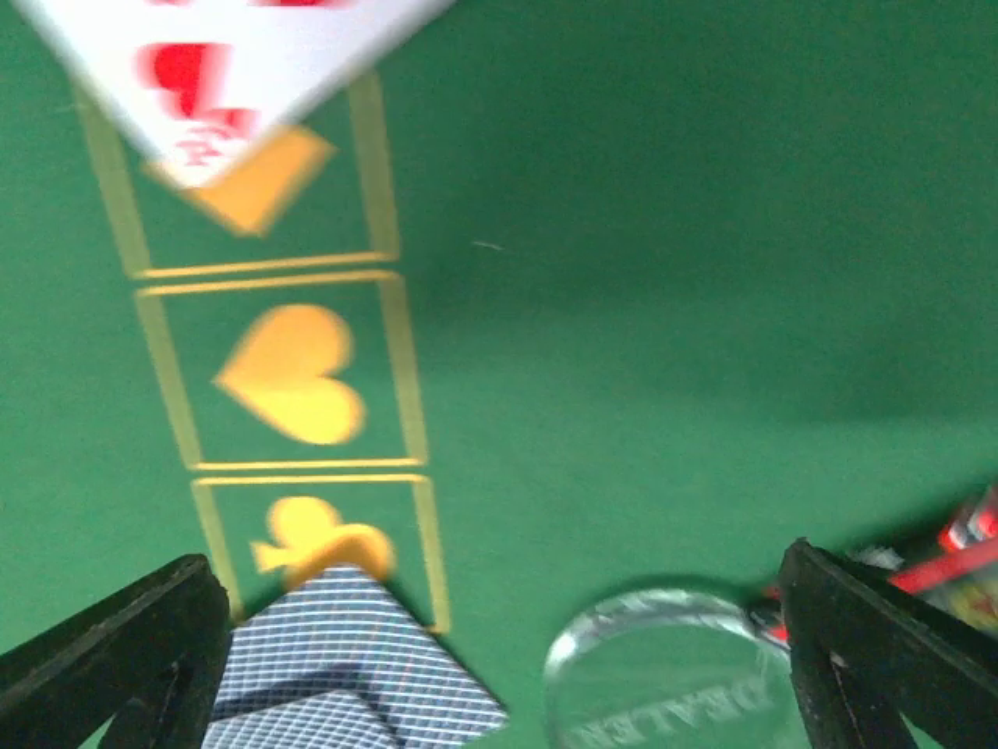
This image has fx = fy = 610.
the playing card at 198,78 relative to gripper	left: 55 mm, then up: 72 mm, then forward: 51 mm
